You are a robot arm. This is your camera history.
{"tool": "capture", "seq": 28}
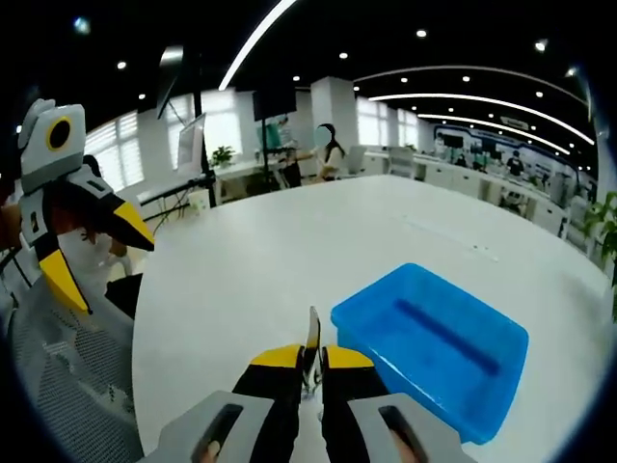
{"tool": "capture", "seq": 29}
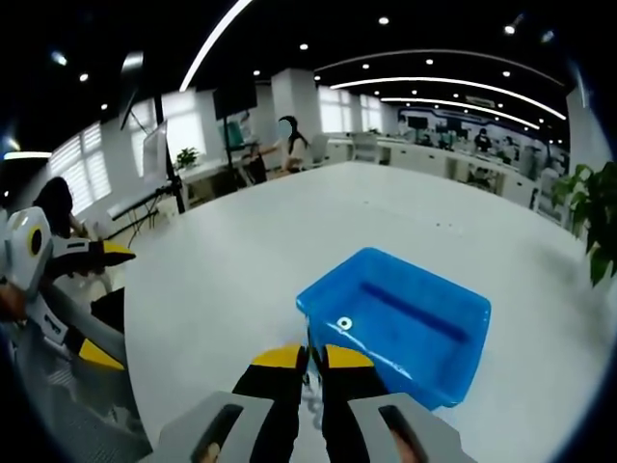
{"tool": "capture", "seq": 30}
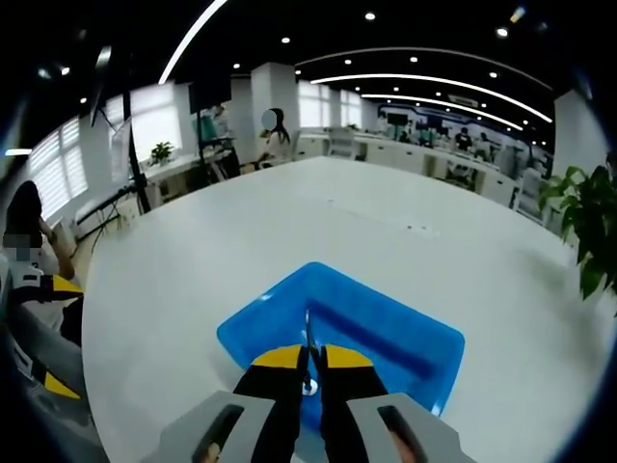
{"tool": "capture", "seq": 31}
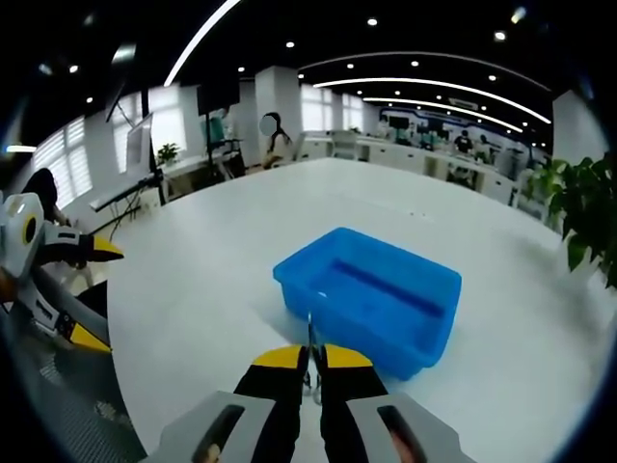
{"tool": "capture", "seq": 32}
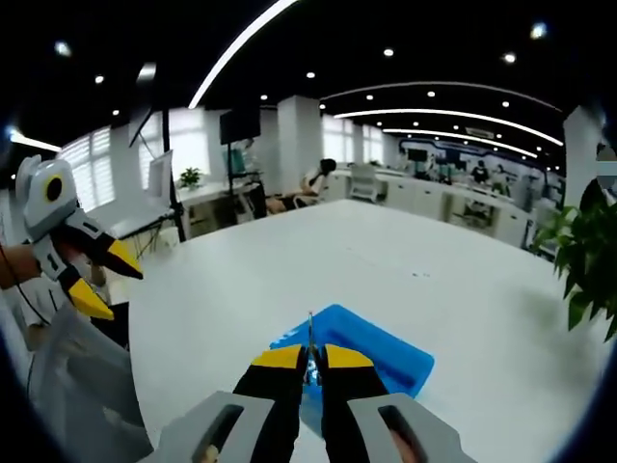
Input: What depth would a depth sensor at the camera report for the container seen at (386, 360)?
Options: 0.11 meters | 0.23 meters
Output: 0.23 meters
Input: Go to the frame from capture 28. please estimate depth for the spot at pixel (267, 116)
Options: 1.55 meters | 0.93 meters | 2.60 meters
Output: 1.55 meters
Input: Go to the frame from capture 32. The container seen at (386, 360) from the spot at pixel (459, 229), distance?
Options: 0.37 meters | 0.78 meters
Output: 0.78 meters
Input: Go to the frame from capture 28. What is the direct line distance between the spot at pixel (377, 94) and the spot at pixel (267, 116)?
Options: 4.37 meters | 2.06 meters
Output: 4.37 meters
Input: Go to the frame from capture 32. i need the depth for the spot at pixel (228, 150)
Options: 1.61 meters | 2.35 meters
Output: 1.61 meters
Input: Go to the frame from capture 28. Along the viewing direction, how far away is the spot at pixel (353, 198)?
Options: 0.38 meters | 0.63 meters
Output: 0.63 meters
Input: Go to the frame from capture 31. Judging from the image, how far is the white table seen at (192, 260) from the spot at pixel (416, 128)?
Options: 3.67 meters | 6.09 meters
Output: 6.09 meters
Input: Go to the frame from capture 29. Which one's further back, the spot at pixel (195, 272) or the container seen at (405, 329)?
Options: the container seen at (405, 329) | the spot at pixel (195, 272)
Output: the spot at pixel (195, 272)
